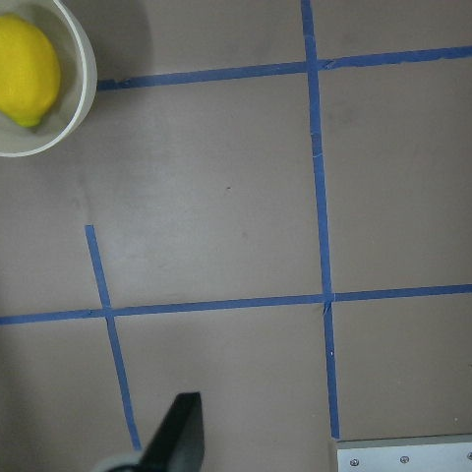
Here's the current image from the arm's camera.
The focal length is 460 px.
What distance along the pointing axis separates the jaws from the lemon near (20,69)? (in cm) 24.3 cm
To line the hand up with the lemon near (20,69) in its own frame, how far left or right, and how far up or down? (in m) left 0.253 m; up 0.172 m
